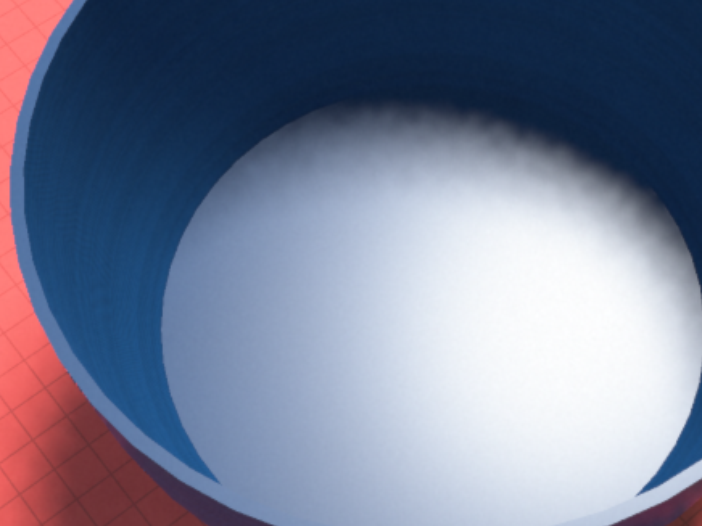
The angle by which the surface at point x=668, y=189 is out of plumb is 22°.
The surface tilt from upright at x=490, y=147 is 90°.
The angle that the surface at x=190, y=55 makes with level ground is 83°.
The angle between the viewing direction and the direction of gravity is 28°.
